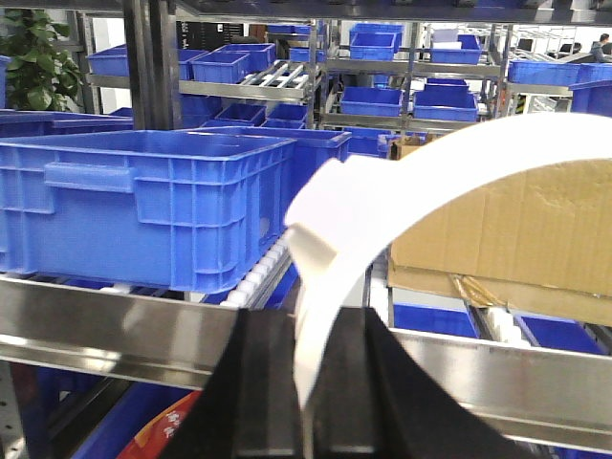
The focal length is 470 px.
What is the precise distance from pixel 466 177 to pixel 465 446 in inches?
2.01

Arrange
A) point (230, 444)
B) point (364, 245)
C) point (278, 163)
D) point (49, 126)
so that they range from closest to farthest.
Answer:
point (230, 444) < point (364, 245) < point (278, 163) < point (49, 126)

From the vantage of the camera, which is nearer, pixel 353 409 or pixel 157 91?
pixel 353 409

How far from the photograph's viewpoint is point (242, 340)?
0.099 metres

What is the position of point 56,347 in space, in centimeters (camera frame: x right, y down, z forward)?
(-28.2, 15.4, 54.1)

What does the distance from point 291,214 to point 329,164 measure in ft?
0.056

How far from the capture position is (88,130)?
3.629 feet

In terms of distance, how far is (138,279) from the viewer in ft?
1.841

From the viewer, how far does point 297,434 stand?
0.075m

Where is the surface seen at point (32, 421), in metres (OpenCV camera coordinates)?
(-0.400, 0.307, 0.699)

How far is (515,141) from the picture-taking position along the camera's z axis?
0.326 ft

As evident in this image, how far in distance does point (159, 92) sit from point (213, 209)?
2.279ft

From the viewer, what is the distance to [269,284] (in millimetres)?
675

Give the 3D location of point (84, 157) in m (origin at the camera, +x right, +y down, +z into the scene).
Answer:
(-0.245, -0.062, 0.529)

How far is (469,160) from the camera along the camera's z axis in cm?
9.8

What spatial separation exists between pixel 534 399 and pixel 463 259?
0.601ft

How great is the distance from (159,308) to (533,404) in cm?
39.3

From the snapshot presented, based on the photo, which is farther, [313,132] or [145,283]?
[313,132]

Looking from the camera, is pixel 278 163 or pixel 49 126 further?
pixel 49 126

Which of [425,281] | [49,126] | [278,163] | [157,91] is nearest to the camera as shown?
[425,281]

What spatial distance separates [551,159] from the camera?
0.100 metres

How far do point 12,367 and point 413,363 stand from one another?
70.0 centimetres

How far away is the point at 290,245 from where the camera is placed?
11.9 centimetres
